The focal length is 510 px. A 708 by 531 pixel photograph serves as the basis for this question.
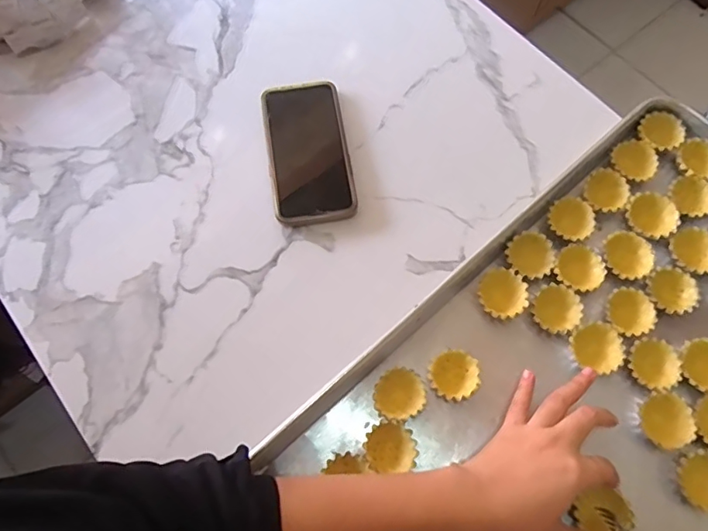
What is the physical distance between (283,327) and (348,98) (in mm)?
255

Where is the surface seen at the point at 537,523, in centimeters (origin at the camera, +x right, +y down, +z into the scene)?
(12.3, 17.4, 34.6)

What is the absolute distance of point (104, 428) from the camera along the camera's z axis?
1.445ft

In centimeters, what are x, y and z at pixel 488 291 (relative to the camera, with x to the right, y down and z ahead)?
(12.0, 2.3, 45.9)

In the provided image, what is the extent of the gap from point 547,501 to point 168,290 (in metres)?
0.361

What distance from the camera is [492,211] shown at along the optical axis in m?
0.502

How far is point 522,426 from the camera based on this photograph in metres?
0.391

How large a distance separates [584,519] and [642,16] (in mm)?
1577

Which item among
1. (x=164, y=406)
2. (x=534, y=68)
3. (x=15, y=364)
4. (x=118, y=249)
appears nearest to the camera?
(x=164, y=406)

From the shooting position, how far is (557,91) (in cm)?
54.4

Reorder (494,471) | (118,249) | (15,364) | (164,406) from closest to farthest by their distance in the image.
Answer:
(494,471)
(164,406)
(118,249)
(15,364)

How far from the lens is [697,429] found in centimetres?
41.7

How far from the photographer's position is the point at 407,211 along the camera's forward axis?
19.85 inches

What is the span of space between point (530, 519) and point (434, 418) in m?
0.119

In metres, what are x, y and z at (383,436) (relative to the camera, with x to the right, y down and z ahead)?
(0.024, 0.141, 0.425)

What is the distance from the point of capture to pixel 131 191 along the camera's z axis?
1.717 ft

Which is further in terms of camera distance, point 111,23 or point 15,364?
point 15,364

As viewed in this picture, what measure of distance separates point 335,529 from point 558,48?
4.939 feet

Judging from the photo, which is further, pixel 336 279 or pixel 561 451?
pixel 336 279

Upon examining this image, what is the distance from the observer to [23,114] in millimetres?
560

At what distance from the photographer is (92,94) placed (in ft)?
1.824

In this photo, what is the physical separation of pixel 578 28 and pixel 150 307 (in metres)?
1.482
